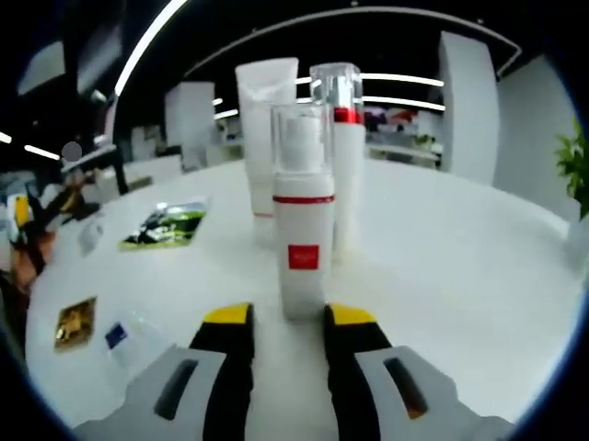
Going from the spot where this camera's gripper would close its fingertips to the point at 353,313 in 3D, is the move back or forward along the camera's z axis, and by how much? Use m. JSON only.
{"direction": "back", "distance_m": 0.035}

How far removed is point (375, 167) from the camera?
633mm

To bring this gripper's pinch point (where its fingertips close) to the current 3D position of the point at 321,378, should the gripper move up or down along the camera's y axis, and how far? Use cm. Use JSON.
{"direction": "down", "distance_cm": 3.2}

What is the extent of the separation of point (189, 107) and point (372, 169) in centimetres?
454.2

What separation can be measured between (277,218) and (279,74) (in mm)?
140

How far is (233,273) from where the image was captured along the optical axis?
167 mm

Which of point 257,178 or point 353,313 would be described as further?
point 257,178

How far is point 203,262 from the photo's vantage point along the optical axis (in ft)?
0.593

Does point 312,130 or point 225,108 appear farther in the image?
point 225,108

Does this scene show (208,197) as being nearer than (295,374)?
No

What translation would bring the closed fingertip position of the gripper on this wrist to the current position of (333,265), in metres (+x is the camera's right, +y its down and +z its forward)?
(0.027, -0.013, 0.045)

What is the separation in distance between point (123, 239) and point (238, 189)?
0.256 m

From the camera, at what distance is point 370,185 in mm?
420

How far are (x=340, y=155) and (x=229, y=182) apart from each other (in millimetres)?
395

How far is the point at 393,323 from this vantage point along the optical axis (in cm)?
10.8

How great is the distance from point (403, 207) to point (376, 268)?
18.6 centimetres

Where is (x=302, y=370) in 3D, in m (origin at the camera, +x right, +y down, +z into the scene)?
(0.006, 0.085, 0.086)

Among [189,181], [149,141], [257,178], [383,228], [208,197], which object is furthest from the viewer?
[149,141]

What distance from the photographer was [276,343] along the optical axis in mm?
104

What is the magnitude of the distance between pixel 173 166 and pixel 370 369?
234.4 centimetres

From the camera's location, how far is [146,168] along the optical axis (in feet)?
5.302

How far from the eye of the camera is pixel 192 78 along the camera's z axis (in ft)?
11.015

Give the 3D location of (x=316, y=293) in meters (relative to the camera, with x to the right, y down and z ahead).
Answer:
(0.014, 0.042, 0.105)

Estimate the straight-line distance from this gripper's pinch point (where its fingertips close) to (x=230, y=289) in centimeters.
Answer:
6.5

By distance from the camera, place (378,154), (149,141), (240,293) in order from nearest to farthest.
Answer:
(240,293), (378,154), (149,141)

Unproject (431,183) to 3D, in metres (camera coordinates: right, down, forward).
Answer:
(0.411, -0.109, 0.463)

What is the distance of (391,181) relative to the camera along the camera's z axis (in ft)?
1.483
